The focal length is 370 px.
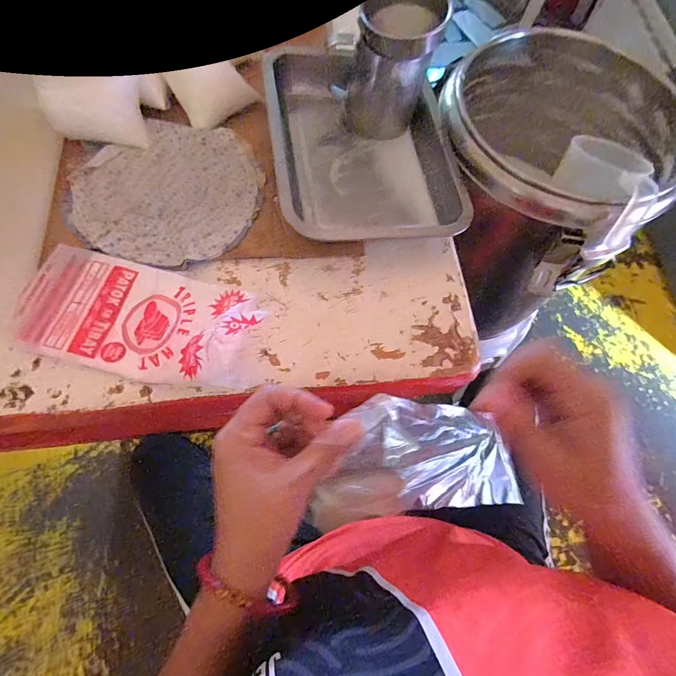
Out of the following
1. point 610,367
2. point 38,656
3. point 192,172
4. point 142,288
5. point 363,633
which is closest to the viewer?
point 363,633

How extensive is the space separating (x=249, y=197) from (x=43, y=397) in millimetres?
259

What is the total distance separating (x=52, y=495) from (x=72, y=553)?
156 mm

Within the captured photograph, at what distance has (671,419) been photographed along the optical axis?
1091 millimetres

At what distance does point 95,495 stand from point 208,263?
36.32 inches

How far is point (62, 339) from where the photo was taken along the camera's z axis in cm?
30.7

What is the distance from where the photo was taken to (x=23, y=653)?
84.8 centimetres

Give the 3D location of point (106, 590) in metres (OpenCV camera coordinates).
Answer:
(-0.567, 0.618, 0.911)

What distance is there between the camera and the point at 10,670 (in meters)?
0.835

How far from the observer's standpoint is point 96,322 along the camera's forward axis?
31.9 cm

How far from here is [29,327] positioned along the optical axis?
1.003 feet

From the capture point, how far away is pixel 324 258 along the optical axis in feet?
1.228

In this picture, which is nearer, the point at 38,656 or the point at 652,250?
the point at 38,656

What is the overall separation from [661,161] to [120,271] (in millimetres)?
602

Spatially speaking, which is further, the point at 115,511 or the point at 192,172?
the point at 115,511

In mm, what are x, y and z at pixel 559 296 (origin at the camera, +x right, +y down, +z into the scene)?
(740, -137, 1238)

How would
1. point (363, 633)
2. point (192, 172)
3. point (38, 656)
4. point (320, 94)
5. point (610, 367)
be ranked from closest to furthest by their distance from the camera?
point (363, 633)
point (192, 172)
point (320, 94)
point (38, 656)
point (610, 367)

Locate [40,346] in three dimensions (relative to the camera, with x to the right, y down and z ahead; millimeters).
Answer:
(-243, 7, 303)

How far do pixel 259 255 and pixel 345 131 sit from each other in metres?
0.193

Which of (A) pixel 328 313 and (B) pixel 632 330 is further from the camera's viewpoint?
(B) pixel 632 330

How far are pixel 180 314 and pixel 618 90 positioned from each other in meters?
0.587

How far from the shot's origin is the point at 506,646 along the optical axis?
0.196 m

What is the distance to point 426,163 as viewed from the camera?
414 mm
